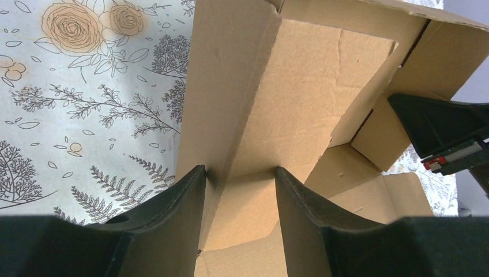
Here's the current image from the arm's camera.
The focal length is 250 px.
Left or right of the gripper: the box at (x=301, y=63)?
Right!
